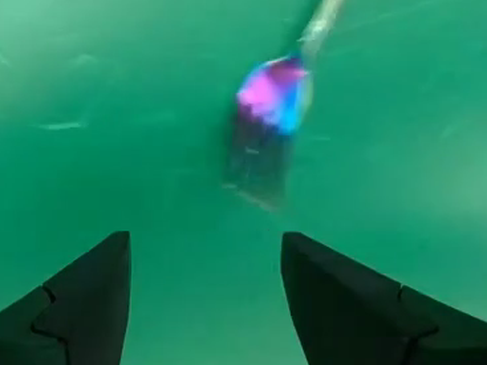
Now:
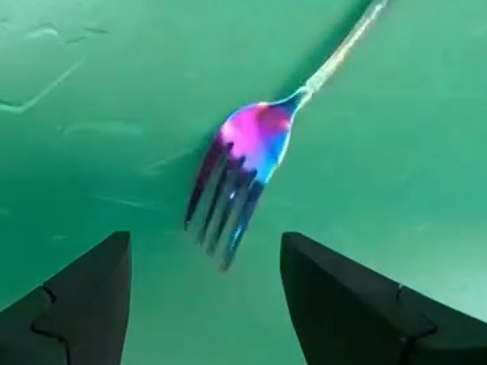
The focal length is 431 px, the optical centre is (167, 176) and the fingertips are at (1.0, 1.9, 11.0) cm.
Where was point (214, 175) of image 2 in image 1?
[240, 137]
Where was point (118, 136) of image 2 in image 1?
[156, 123]
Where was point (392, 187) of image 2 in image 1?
[419, 100]
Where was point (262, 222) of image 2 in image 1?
[301, 159]
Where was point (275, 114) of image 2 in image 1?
[286, 66]
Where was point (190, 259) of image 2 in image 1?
[231, 210]
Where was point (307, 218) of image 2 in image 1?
[343, 148]
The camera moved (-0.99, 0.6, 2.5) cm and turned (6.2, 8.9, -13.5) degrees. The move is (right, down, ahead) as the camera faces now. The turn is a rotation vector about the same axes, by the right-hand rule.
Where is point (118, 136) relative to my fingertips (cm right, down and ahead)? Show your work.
Match in image 1: (156, 123)
Lens distortion: small
Corrected for the turn = (156, 123) rotated by (-6.2, -8.9, 13.5) degrees = (96, 160)
Disparity in y = 160 - 136 = 24 px
Pixels from centre = 160 - 176 = -16 px
Depth = (focal length * move down - pixels from centre * move ahead) / disparity = (431 * 0.6 - (-16) * 2.5) / 24 = (258.6 - (-40)) / 24 = 298.6 / 24 = 12.4 cm
Right of the camera = (x - centre x) * depth / focal length = (118 - 167) * 12.4 / 431 = -1.4 cm
Down from the camera = (y - centre y) * depth / focal length = (136 - 176) * 12.4 / 431 = -1.2 cm
From the fingertips = (right, down, depth) - fingertips = (-1.4, -1.2, 12.4) - (1.0, 1.9, 11.0) = (-2.4, -3.1, 1.4) cm
Between the fingers? no
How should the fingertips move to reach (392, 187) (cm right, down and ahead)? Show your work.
Match in image 1: (419, 100)
Lens distortion: small
Corrected for the turn = (419, 100) rotated by (-6.2, -8.9, 13.5) degrees = (340, 199)
Disparity in x = 340 - 392 = -52 px
Pixels from centre = 340 - 167 = 173 px
Depth = (focal length * move right - pixels from centre * move ahead) / disparity = (431 * (-0.99) - 173 * 2.5) / (-52) = (-426.69 - 432.5) / (-52) = -859.19 / (-52) = 16.5 cm
Right of the camera = (x - centre x) * depth / focal length = (392 - 167) * 16.5 / 431 = 8.6 cm
Down from the camera = (y - centre y) * depth / focal length = (187 - 176) * 16.5 / 431 = 0.4 cm
From the fingertips = (right, down, depth) - fingertips = (8.6, 0.4, 16.5) - (1.0, 1.9, 11.0) = (7.6, -1.5, 5.5) cm
Between the fingers? no
